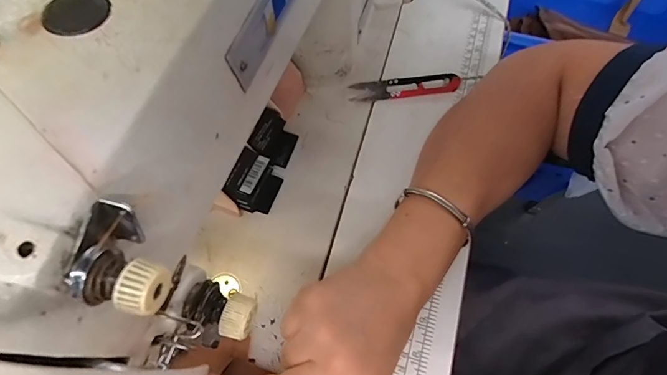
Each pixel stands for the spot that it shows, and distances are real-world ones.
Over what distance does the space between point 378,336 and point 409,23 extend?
0.326 m

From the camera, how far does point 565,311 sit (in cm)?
44.0

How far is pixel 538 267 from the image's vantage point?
1029mm

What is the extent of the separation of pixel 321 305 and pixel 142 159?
0.472ft

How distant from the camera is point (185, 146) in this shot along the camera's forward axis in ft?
0.482

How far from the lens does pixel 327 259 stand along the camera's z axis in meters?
0.324

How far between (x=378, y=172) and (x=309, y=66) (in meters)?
0.122

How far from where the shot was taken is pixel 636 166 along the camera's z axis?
10.09 inches

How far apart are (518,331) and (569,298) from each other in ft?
0.264

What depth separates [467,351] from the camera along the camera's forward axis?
439 millimetres

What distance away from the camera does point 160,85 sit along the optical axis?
0.130 metres

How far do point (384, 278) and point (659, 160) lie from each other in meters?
0.188

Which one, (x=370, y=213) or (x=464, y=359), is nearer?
(x=370, y=213)

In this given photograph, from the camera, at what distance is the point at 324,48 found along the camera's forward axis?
1.136 feet

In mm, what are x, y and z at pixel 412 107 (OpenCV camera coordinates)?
(76, -76, 371)

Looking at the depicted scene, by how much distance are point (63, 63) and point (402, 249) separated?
21.6 centimetres

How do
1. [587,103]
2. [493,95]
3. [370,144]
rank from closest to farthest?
[587,103] < [493,95] < [370,144]

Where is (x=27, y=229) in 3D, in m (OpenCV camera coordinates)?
(-0.082, 0.011, 0.105)

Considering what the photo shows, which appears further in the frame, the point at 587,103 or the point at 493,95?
the point at 493,95

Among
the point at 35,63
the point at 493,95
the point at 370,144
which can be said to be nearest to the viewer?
the point at 35,63

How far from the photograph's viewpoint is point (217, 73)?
6.10 inches

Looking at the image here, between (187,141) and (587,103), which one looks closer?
(187,141)

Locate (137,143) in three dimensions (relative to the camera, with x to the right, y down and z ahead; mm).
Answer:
(-63, -14, 127)
